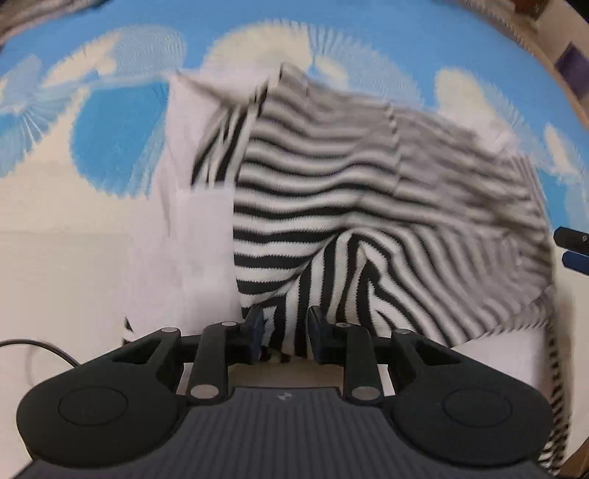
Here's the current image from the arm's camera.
**Is it the surface at <154, 85> or the surface at <159, 347> that's closer to the camera?**
surface at <159, 347>

**Which object lies further away from the lens, the blue-and-cream patterned cover located at <122, 140> or the surface at <401, 39>?**
surface at <401, 39>

**Tell me: the surface at <249, 348> or the surface at <119, 160>, which is nearer the camera?**
surface at <249, 348>

**From where this photo was taken, how far away is the surface at <162, 61> in centimetres? Digits only.**
26.5

**What's the as-the-crow-flies distance from the surface at <154, 85> to the blue-and-cream patterned cover located at <122, 140> in centimetres? Digits only.**
8.4

**Taking depth into account, what's the distance between the surface at <249, 348> and the surface at <119, 160> in centimetres? Digits only.**
22.7

**Give the depth of the surface at <213, 32> relative to the camera. Answer in centimetres. Digits only.**
29.0

**If you stretched a string from the surface at <401, 39> straight to the surface at <162, 61>, how long would it be in centimetres? Digits only.**
37.5

